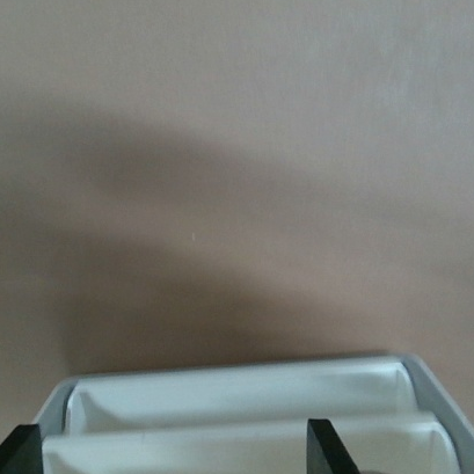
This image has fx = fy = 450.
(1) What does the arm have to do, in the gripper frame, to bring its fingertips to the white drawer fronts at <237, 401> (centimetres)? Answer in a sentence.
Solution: Move 3.4cm right, 6.2cm down and 17.7cm forward.
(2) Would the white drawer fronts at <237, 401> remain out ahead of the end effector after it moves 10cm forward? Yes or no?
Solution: yes
